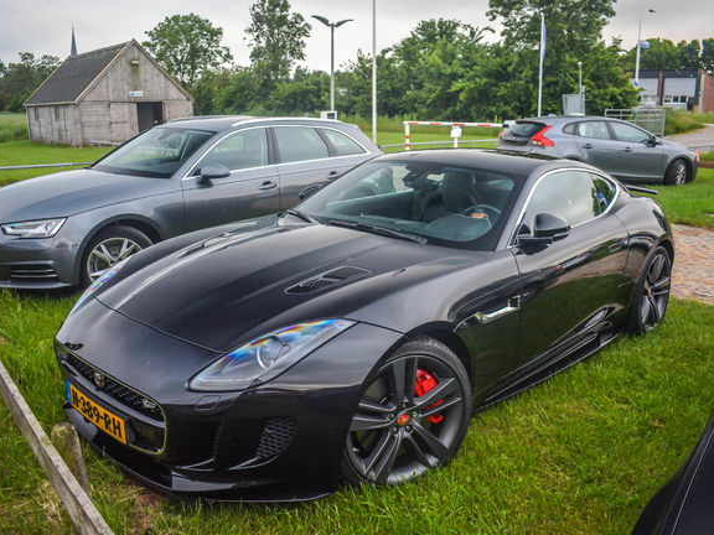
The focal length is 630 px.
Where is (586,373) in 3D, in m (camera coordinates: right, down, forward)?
(1.47, 0.68, 4.02)

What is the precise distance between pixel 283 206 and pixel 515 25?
43571 mm

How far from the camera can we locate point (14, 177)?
631 inches

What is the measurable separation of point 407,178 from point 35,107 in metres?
41.2

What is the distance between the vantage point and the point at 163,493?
2.53 meters

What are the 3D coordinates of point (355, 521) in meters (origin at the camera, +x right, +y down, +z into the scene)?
(-0.01, 1.03, 2.56)

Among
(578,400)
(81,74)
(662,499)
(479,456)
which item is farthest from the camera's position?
(81,74)

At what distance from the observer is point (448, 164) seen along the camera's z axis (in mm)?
4078

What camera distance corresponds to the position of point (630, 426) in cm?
336

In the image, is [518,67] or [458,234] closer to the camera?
[458,234]

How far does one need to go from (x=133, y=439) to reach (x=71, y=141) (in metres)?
36.7

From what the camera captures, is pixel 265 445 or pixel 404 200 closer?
pixel 265 445

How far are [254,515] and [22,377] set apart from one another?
2.05m

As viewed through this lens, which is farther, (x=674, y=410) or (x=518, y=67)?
(x=518, y=67)

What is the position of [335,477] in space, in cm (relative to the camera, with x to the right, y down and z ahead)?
(-9, 84, 254)

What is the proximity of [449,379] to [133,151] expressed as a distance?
16.0ft

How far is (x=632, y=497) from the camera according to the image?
280cm

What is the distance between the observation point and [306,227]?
3.87 metres

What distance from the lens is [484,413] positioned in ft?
11.6

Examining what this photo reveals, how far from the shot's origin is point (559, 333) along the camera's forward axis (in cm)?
371

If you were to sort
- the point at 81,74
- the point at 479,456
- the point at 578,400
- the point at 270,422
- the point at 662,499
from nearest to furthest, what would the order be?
the point at 662,499, the point at 270,422, the point at 479,456, the point at 578,400, the point at 81,74

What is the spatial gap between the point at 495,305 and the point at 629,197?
228 centimetres

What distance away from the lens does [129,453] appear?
2621 mm
